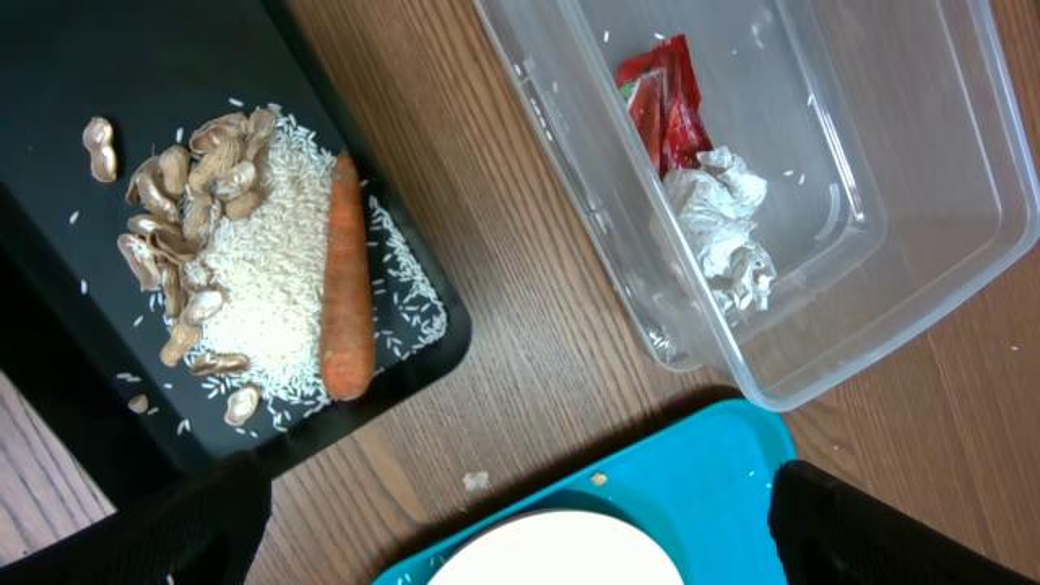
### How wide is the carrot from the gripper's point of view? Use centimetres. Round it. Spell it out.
Two centimetres

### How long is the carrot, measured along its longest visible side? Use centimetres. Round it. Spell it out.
Twelve centimetres

